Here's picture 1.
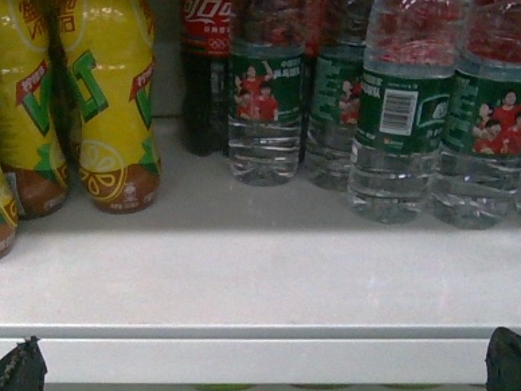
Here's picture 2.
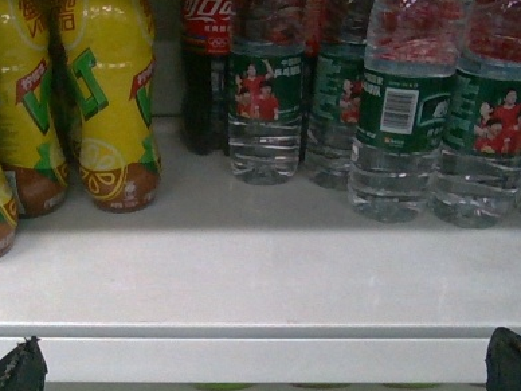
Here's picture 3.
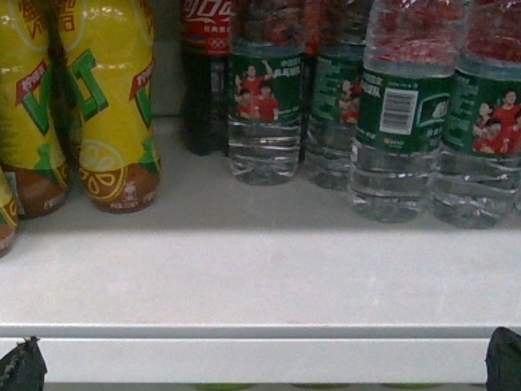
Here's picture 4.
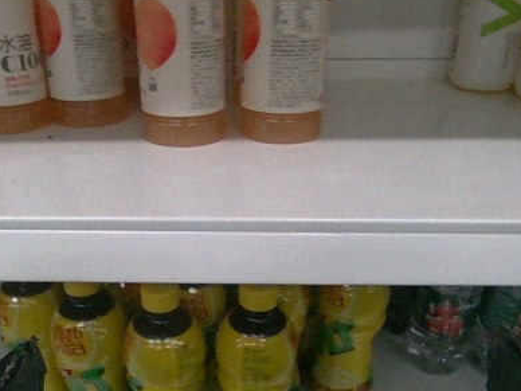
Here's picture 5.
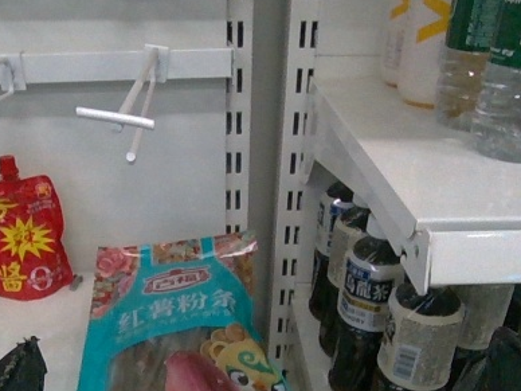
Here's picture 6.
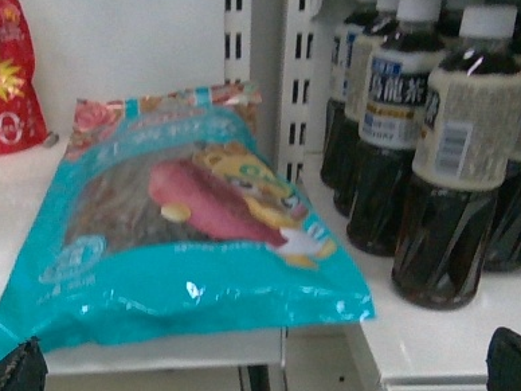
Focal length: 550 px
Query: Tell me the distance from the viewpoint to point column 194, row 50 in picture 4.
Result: 0.363 m.
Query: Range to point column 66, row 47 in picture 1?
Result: 0.372 m.
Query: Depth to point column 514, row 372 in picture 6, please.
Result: 0.094 m.
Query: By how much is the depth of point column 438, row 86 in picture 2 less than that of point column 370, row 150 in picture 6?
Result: 0.066 m.
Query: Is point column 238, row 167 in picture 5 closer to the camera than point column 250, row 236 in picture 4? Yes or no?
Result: No.
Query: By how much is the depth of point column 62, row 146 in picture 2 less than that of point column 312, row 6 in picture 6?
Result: 0.148 m.
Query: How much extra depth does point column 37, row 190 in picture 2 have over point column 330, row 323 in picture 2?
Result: 0.084 m.
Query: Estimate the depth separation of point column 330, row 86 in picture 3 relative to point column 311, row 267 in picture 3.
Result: 0.076 m.
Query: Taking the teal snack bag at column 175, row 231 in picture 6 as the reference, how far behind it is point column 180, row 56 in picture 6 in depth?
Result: 0.273 m.
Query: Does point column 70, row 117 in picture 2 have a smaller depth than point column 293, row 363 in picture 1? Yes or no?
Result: No.
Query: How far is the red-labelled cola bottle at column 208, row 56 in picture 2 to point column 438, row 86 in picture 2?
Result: 0.204 m.
